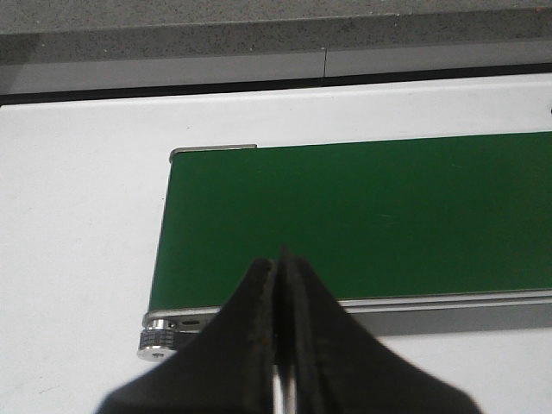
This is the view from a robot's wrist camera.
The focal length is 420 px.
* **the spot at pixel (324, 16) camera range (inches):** 18.3
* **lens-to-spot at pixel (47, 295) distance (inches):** 14.7
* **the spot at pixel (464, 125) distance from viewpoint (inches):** 19.3
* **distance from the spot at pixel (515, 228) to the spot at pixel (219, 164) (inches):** 9.5
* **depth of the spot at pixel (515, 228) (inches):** 12.7
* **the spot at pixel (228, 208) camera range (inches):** 13.5
